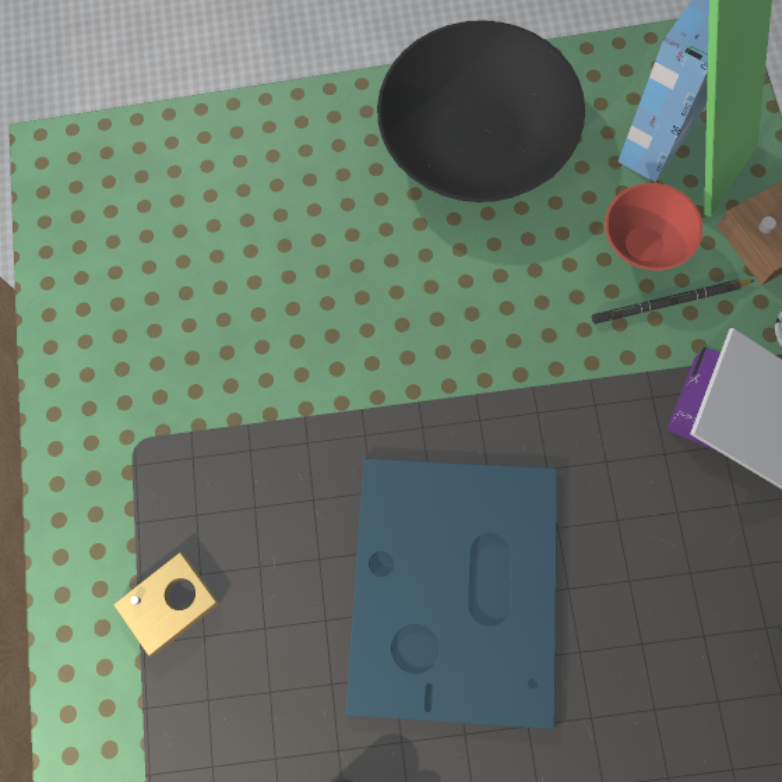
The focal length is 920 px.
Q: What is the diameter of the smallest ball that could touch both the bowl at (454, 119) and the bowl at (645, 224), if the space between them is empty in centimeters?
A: 5.2
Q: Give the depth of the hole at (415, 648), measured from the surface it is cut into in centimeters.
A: 0.5
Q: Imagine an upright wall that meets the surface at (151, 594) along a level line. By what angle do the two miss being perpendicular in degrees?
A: 0
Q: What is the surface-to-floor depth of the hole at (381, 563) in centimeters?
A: 0.7
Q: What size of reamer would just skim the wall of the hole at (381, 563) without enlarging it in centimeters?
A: 2.1
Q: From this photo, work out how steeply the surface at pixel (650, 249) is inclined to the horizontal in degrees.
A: 0
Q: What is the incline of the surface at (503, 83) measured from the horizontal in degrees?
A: 29
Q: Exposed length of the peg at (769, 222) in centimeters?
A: 0.9
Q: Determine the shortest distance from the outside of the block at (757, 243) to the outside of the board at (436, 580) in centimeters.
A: 24.9
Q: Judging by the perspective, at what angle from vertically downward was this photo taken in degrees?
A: 17
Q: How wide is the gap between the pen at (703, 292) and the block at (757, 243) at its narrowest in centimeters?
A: 0.4
